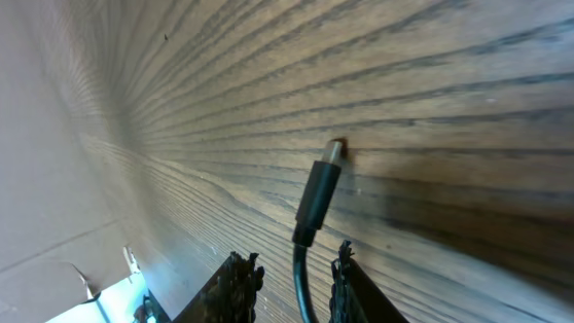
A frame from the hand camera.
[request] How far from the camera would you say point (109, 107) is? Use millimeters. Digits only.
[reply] 358
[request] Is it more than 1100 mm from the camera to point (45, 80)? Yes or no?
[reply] no
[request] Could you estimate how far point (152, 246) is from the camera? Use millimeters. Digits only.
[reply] 499
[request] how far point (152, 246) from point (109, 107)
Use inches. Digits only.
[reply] 9
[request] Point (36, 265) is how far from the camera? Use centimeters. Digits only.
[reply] 71
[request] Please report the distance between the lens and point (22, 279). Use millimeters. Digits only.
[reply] 694
